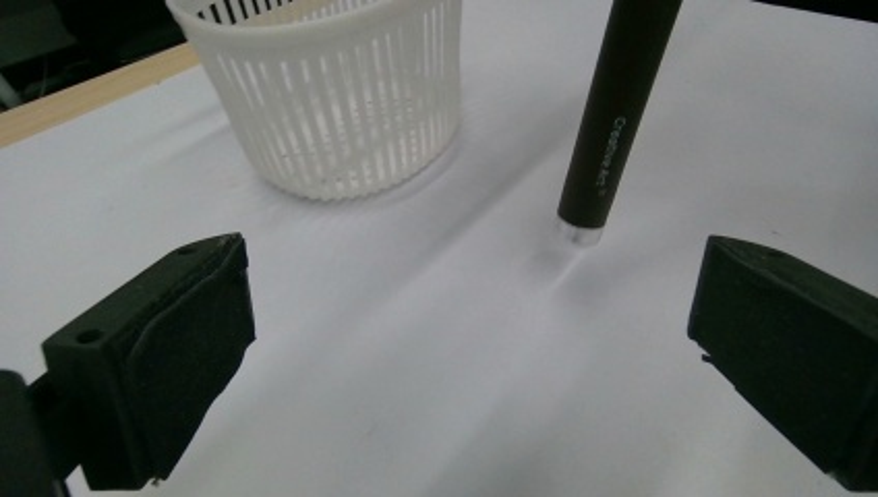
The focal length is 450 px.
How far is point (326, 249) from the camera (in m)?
0.21
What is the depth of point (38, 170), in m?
0.26
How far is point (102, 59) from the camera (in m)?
0.89
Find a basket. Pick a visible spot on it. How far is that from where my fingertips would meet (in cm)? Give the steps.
Where the fingertips would meet: at (480, 274), depth ≈ 11.2 cm
Basket: at (334, 71), depth ≈ 17.4 cm
Ahead = object depth − fingertip depth = 17.4 − 11.2 = 6.2 cm
Right of the fingertips ≈ -5.1 cm
Down from the fingertips ≈ -7.5 cm
Distance = √(ahead² + right² + down²) = √(6.2² + (-5.1)² + (-7.5)²) = 11.0 cm
